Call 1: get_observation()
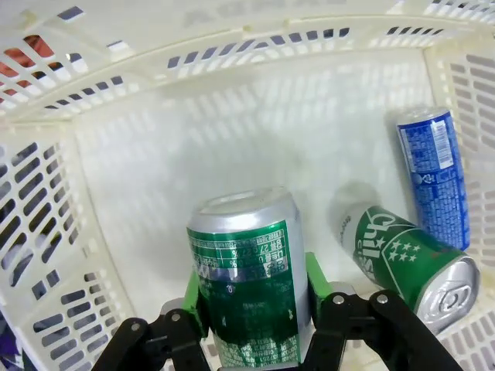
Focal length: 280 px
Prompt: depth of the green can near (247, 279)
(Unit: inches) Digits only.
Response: 4.2

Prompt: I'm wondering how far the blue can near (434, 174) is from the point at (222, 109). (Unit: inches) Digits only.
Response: 7.2

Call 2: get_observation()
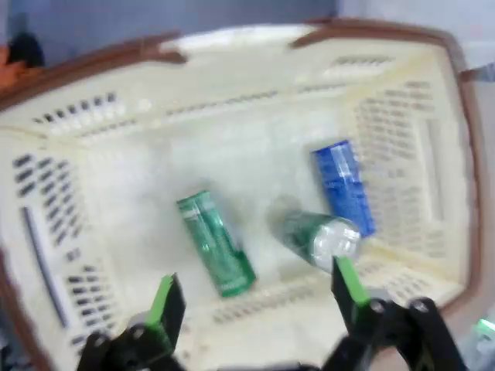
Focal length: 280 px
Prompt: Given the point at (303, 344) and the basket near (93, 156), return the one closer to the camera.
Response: point at (303, 344)

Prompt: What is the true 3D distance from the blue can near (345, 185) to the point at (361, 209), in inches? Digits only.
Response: 1.6

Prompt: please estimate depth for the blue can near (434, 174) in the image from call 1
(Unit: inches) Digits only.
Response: 7.5

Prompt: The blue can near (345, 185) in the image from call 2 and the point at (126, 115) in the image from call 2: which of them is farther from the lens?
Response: blue can near (345, 185) in the image from call 2

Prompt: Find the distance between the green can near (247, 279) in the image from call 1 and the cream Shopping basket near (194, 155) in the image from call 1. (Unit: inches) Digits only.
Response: 5.5

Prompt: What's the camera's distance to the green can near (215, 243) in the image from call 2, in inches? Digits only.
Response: 12.2

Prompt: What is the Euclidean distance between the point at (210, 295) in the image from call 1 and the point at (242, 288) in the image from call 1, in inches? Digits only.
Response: 0.7

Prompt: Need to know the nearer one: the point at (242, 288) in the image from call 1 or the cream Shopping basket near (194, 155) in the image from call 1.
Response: point at (242, 288) in the image from call 1

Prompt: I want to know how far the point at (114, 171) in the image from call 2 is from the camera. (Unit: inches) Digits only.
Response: 12.4

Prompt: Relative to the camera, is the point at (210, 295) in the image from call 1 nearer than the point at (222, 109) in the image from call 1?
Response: yes

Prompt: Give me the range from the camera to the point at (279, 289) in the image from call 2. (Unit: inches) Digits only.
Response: 14.0

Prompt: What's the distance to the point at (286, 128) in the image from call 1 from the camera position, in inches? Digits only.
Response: 8.9

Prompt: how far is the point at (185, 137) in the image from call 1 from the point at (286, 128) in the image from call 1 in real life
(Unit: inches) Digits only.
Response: 3.3

